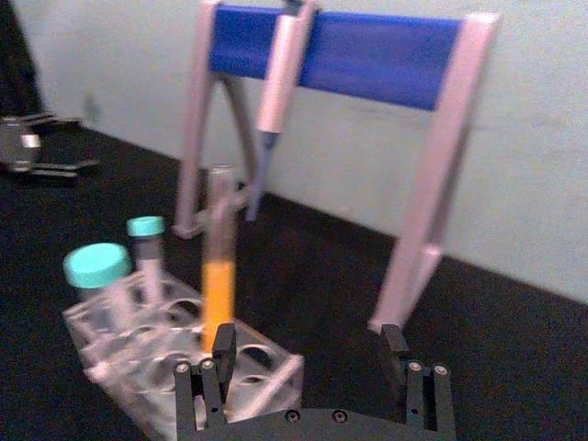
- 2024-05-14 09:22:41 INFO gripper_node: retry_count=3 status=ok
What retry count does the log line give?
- The log line gives a retry count of 3.
- Work out how far the spot at (x=251, y=119) is from the test tube at (x=219, y=266).
- 31.1 cm.
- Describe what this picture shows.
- A gripper is close to a clear rack holding capped tubes and an open tube of orange liquid, with a pipette hanging from a blue and pale pink stand behind it on a black surface.
- checking depth order, the spot at (x=490, y=264) or the spot at (x=137, y=374) nearer the camera?
- The spot at (x=137, y=374).
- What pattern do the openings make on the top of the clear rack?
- The top of the rack has round holes arranged in rows.
